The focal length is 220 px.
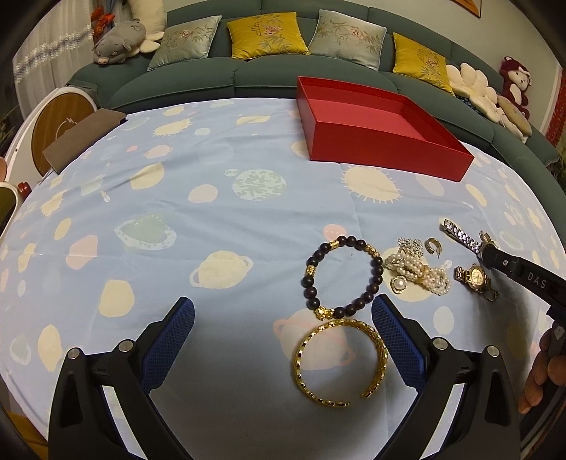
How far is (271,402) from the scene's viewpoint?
0.325 ft

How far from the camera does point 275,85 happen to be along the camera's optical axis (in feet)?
2.36

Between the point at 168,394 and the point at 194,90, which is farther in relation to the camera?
the point at 194,90

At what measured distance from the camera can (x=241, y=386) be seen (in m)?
0.10

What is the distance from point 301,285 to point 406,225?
118 millimetres

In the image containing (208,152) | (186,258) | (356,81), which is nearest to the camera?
(186,258)

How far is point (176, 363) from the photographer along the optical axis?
4.23 inches

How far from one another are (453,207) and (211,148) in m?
0.31

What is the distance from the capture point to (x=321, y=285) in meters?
0.15

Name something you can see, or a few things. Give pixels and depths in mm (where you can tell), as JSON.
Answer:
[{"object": "brown card", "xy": [83, 138]}, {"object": "open red box", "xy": [375, 142], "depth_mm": 206}, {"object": "blue planet-print cloth", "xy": [177, 212], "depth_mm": 181}, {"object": "gold watch", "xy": [475, 277]}, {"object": "green sofa", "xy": [212, 78], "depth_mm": 708}, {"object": "dark bead bracelet", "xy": [343, 276]}]

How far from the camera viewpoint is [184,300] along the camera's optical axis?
104 mm

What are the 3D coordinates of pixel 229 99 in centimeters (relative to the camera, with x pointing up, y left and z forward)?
(27.2, 10.9, 35.9)

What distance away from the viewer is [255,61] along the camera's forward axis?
2.501 ft

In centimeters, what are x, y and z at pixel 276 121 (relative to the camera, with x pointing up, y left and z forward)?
(17.1, 1.2, 29.2)

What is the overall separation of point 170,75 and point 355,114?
0.92m

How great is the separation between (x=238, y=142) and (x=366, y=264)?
207 mm

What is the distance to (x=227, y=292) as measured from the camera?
0.460ft

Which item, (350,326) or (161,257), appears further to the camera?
(161,257)
